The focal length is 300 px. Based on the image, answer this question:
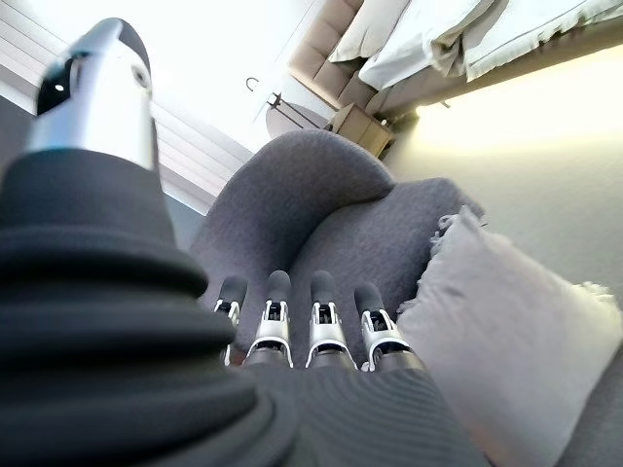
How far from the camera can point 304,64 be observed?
198.6 centimetres

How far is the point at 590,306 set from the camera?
0.516 m

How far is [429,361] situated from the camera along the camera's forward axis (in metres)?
0.519

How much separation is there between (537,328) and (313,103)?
6.086ft

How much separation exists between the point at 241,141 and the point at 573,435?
187.6 cm

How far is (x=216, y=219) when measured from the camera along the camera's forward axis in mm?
1093

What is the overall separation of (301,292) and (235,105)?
1.447 meters

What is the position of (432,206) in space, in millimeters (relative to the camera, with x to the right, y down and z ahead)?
(309, -23, 654)

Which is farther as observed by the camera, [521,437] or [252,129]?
[252,129]

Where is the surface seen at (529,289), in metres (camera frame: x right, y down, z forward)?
(0.401, 0.121, 0.515)

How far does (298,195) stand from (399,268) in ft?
1.739

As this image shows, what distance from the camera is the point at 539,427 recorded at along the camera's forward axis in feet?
1.627

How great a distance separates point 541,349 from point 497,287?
0.113m

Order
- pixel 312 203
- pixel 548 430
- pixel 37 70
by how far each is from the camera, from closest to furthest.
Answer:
pixel 548 430, pixel 312 203, pixel 37 70

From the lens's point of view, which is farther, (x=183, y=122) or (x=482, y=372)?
(x=183, y=122)

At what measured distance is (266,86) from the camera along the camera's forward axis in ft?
6.386

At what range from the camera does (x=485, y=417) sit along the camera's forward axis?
516 mm

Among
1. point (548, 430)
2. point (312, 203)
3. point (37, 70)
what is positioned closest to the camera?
point (548, 430)

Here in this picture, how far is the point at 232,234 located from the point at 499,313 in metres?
0.800

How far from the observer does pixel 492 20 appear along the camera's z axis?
39.06 inches

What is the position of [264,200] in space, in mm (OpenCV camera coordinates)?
(-93, -60, 1111)

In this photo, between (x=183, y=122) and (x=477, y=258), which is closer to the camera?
(x=477, y=258)

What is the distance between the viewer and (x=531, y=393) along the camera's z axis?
49.5cm
